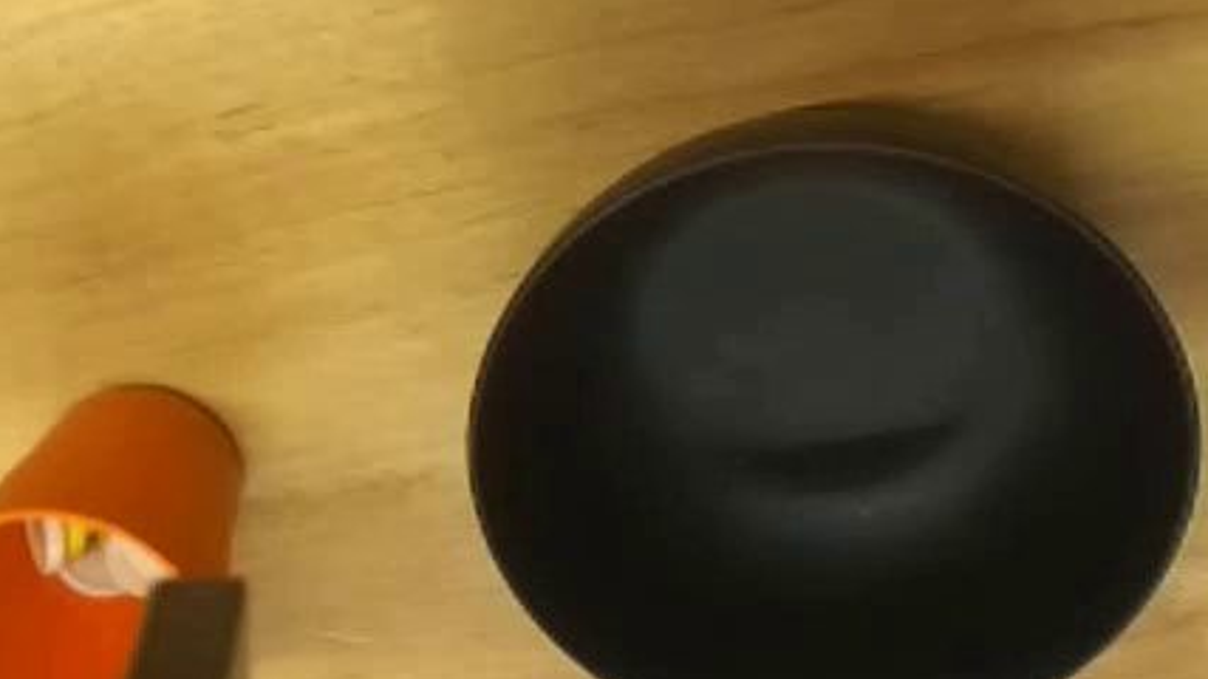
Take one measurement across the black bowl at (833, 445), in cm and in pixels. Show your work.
True span ≈ 17.0 cm
Edge pixels: (543, 252), (1123, 633)
Apparent span = √((1123 − 543)² + (633 − 252)²) = 694 px
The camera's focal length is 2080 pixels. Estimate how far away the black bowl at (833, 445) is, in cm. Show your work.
Depth = focal length × true span / apparent span = 2080 × 17.0 / 694 = 51.0 cm
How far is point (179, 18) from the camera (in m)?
0.53
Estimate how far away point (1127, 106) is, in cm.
50.4
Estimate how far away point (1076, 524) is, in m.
0.52
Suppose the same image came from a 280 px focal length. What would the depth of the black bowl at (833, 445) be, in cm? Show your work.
Depth = focal length × true span / apparent span = 280 × 17.0 / 694 = 6.9 cm
